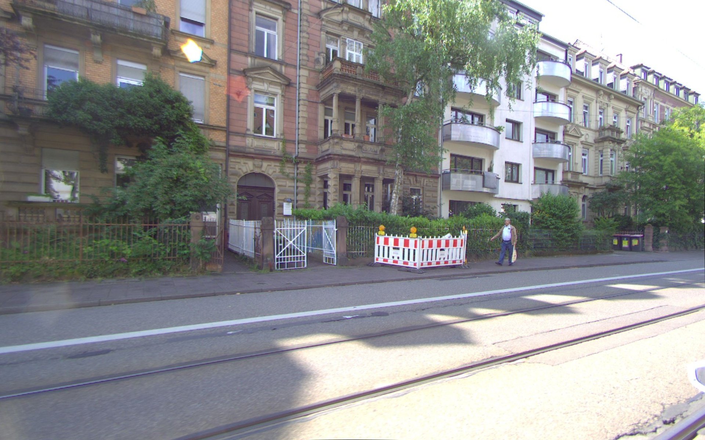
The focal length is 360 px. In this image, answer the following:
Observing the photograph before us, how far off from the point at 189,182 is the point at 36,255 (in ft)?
13.8

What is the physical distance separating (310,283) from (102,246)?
524cm

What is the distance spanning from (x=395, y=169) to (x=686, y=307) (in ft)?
36.5

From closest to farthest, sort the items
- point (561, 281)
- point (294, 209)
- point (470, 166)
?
point (561, 281), point (294, 209), point (470, 166)

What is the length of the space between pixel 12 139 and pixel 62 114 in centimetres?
250

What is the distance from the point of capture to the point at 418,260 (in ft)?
38.0

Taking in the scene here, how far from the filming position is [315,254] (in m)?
13.6

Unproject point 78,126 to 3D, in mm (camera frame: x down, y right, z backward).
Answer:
(-3162, -9424, -12320)

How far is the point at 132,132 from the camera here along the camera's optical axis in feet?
44.7

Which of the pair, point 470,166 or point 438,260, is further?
point 470,166

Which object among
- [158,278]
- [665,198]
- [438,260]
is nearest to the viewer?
[158,278]

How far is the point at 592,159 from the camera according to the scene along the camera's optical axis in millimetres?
31752

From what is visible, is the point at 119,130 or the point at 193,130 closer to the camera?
the point at 119,130

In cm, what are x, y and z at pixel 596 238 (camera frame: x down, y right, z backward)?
(87, 1411, -2114)

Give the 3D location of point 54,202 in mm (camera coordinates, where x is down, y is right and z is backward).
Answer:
(-632, -9731, -11683)

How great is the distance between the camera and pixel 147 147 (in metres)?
13.1

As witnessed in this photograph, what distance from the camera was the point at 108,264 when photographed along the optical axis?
8812 millimetres

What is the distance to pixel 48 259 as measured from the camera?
27.3 ft

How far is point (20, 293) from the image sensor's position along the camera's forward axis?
664cm

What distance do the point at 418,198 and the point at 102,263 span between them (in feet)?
45.7

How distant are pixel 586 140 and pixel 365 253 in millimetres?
27988

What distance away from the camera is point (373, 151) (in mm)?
17662

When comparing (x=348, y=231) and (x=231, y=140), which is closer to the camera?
(x=348, y=231)
